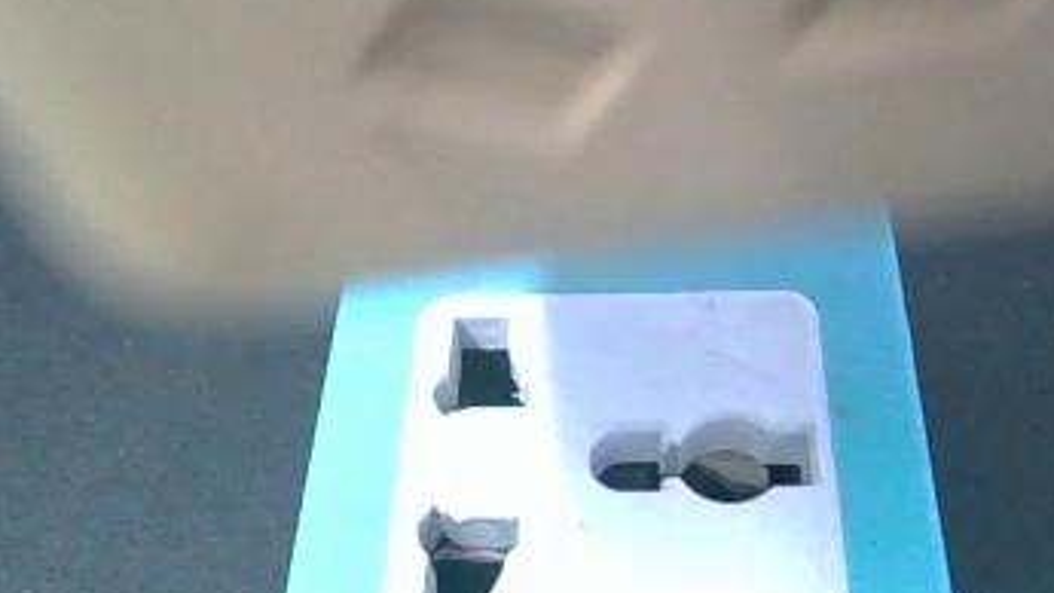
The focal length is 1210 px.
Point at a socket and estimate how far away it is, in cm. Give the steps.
Pixel: (615, 493)
Edge pixels: (401, 476), (835, 476)
Span in pixels = 835 - 401 = 434 px
Actual span ≈ 3.3 cm
Distance from the camera = focal length * actual span / span in pixels = 1210 * 3.3 / 434 = 9.2 cm
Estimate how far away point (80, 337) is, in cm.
14.2
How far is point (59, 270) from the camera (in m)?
0.15
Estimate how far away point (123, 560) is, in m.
0.12
